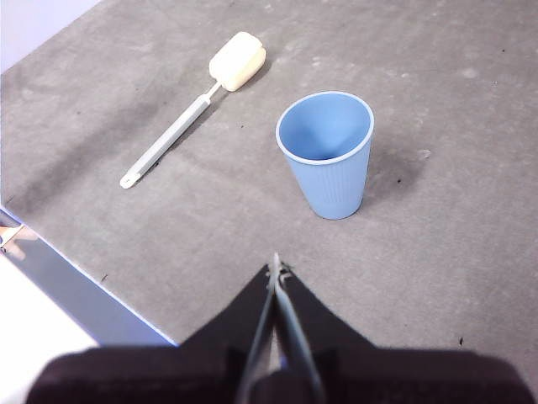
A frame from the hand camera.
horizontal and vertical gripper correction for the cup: Right 4.6 centimeters, up 0.4 centimeters
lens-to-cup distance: 35.9 centimeters
